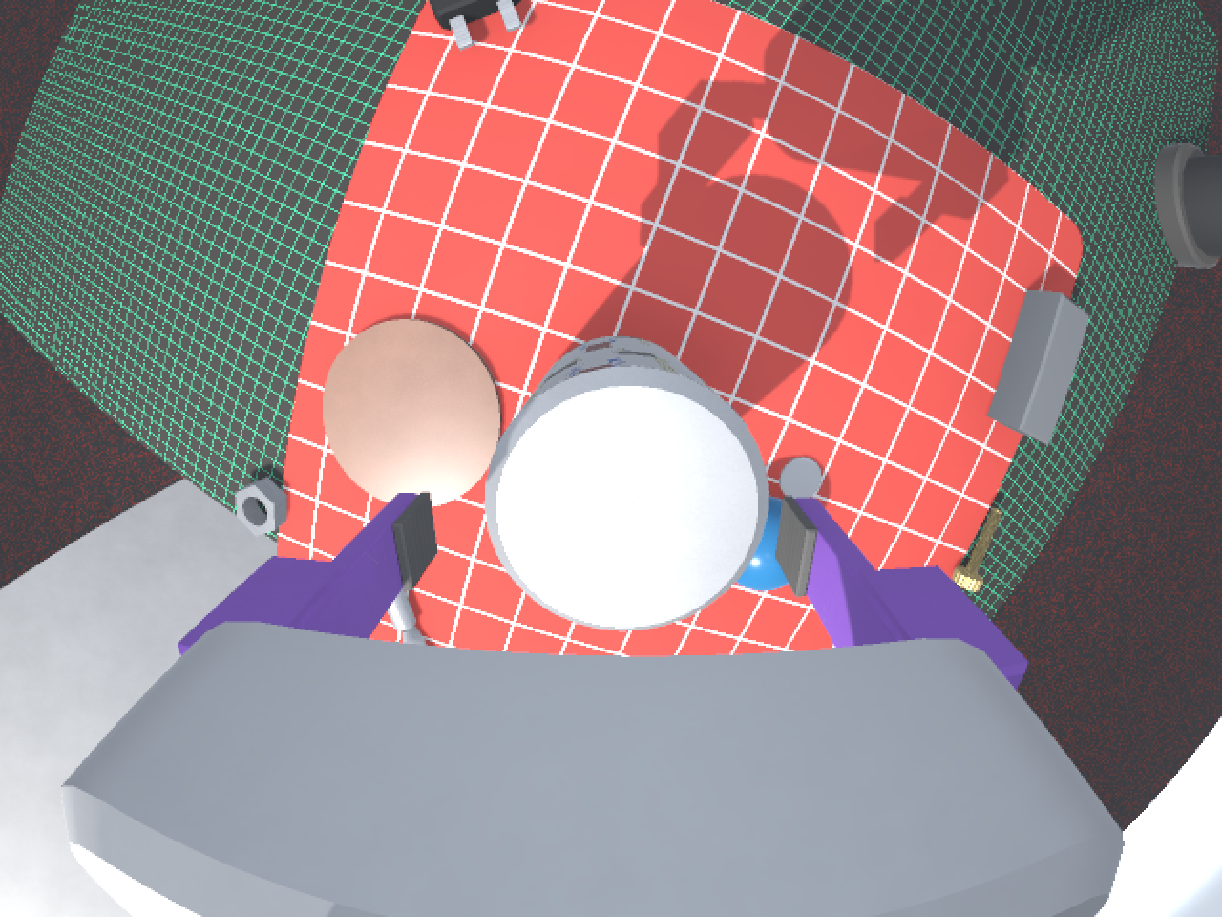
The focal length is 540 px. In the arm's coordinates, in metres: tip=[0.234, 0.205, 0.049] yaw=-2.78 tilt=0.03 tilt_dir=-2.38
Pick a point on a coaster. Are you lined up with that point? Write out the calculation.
Coaster: pixel (411, 411)
Going straight down, the gripper lands at: (604, 504)
Offset right in the picture ≈ -0.087 m
Offset up in the picture ≈ 0.001 m
Picture right, in the arm's axes = (cos(yaw), sin(yaw)) = (cos(-2.78), sin(-2.78)) = (-0.935, -0.354)
Picture up, in the arm's axes = (-sin(yaw), cos(yaw)) = (0.354, -0.935)
Move = offset right * picture right + offset up * picture up = -0.087 * (-0.935, -0.354) + 0.001 * (0.354, -0.935) = (0.082, 0.030) m
New position = tip + move = (0.234, 0.205) + (0.082, 0.030) = (0.316, 0.235) m
Distance to move = sqrt(0.082^2 + 0.030^2) = 0.087 m
Lined up (within 0.02 m)? 0.087 >= 0.02, so no
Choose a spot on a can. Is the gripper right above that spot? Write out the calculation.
Can: pixel (625, 490)
Going straight down, the gripper lands at: (604, 504)
Offset right in the picture ≈ 0.005 m
Offset up in the picture ≈ 0.004 m
Picture right, in the arm's axes = (cos(yaw), sin(yaw)) = (cos(-2.78), sin(-2.78)) = (-0.935, -0.354)
Picture up, in the arm's axes = (-sin(yaw), cos(yaw)) = (0.354, -0.935)
Move = offset right * picture right + offset up * picture up = 0.005 * (-0.935, -0.354) + 0.004 * (0.354, -0.935) = (-0.003, -0.006) m
New position = tip + move = (0.234, 0.205) + (-0.003, -0.006) = (0.231, 0.199) m
Distance to move = sqrt((-0.003)^2 + (-0.006)^2) = 0.007 m
Lined up (within 0.02 m)? 0.007 < 0.02, so yes
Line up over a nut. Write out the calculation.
Nut: pixel (252, 509)
Going straight down, the gripper lands at: (604, 504)
Offset right in the picture ≈ -0.189 m
Offset up in the picture ≈ -0.049 m
Picture right, in the arm's axes = (cos(yaw), sin(yaw)) = (cos(-2.78), sin(-2.78)) = (-0.935, -0.354)
Picture up, in the arm's axes = (-sin(yaw), cos(yaw)) = (0.354, -0.935)
Move = offset right * picture right + offset up * picture up = -0.189 * (-0.935, -0.354) + (-0.049) * (0.354, -0.935) = (0.159, 0.113) m
New position = tip + move = (0.234, 0.205) + (0.159, 0.113) = (0.393, 0.318) m
Distance to move = sqrt(0.159^2 + 0.113^2) = 0.195 m
Already lined up (within 0.02 m)? 0.195 >= 0.02, so no
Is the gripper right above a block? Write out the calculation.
Block: pixel (1039, 363)
Going straight down, the gripper lands at: (604, 504)
Offset right in the picture ≈ 0.211 m
Offset up in the picture ≈ 0.036 m
Picture right, in the arm's axes = (cos(yaw), sin(yaw)) = (cos(-2.78), sin(-2.78)) = (-0.935, -0.354)
Picture up, in the arm's axes = (-sin(yaw), cos(yaw)) = (0.354, -0.935)
Move = offset right * picture right + offset up * picture up = 0.211 * (-0.935, -0.354) + 0.036 * (0.354, -0.935) = (-0.185, -0.108) m
New position = tip + move = (0.234, 0.205) + (-0.185, -0.108) = (0.049, 0.097) m
Distance to move = sqrt((-0.185)^2 + (-0.108)^2) = 0.214 m
Lined up (within 0.02 m)? 0.214 >= 0.02, so no
